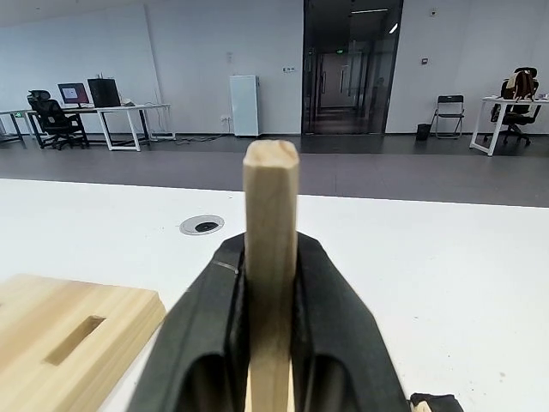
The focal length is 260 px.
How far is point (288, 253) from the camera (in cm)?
6.5
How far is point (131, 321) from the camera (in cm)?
15.8
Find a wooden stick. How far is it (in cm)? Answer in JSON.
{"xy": [269, 222], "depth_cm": 6.3}
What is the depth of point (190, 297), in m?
0.06
